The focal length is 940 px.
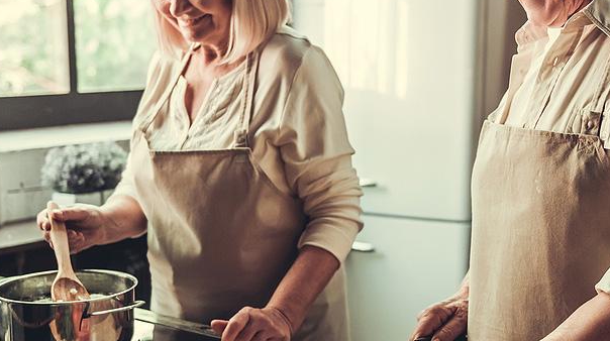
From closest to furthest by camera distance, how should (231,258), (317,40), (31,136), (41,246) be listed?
1. (231,258)
2. (41,246)
3. (31,136)
4. (317,40)

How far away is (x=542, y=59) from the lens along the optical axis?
4.40ft

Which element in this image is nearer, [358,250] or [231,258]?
[231,258]

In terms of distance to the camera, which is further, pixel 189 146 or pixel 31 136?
pixel 31 136

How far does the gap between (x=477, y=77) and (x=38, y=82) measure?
146 cm

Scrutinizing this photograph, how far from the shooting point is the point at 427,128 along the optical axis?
306 centimetres

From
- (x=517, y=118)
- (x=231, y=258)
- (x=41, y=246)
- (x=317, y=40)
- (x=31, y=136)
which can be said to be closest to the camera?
(x=517, y=118)

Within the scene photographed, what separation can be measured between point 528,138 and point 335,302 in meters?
0.73

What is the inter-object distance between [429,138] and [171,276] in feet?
4.66

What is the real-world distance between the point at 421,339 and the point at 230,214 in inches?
19.0

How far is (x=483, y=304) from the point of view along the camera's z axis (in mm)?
1417

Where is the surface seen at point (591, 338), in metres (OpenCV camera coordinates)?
(0.34, 0.20, 1.12)

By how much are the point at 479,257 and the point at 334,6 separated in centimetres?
197

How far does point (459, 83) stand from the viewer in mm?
2992

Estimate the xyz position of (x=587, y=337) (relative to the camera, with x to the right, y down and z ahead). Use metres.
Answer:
(0.34, 0.20, 1.12)

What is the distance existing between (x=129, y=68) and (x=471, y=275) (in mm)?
2278

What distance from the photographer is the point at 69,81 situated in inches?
126

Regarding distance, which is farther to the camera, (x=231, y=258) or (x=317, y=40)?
(x=317, y=40)

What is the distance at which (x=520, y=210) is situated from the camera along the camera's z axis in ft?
4.33

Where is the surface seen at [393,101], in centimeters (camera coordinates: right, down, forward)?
(29, -23, 312)

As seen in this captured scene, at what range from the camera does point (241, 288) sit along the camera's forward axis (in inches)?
71.0

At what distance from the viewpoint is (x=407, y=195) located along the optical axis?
312cm

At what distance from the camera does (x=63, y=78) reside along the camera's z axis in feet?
10.6
